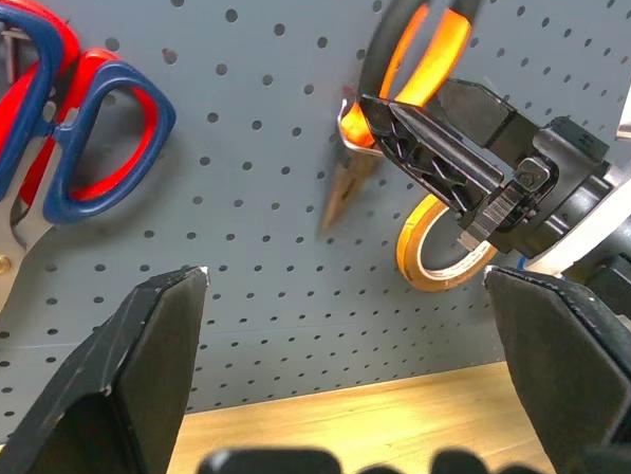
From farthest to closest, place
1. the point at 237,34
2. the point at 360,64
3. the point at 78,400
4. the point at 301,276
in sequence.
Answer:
the point at 301,276, the point at 360,64, the point at 237,34, the point at 78,400

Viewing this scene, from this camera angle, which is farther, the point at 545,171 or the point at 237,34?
the point at 237,34

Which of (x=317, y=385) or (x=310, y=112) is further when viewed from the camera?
(x=317, y=385)

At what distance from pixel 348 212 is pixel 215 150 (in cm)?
10.1

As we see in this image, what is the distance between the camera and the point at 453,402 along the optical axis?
0.43 metres

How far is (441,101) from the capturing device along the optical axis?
0.23m

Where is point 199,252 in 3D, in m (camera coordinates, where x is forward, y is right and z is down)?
(0.255, -0.071, 0.009)

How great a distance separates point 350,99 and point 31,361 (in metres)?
0.25

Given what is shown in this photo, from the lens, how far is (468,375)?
1.564ft

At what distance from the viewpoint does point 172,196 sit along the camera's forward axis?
0.23 metres

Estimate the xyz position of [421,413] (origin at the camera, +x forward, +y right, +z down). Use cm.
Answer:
(41.1, 10.5, 17.6)

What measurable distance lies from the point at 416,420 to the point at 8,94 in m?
0.40

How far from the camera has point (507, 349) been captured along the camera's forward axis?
0.10 meters

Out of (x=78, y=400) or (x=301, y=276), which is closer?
(x=78, y=400)

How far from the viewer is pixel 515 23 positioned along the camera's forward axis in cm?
25.3

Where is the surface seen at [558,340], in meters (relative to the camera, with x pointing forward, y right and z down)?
(0.076, 0.045, 0.019)

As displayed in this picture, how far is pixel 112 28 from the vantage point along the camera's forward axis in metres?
0.18

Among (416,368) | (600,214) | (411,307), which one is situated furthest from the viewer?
(416,368)

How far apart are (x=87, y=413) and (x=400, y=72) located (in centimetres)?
22.9

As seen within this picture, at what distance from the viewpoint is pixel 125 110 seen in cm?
19.2

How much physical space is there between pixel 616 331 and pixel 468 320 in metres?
0.38

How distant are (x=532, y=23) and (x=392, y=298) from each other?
22.0 cm

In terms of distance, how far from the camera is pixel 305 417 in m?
0.37
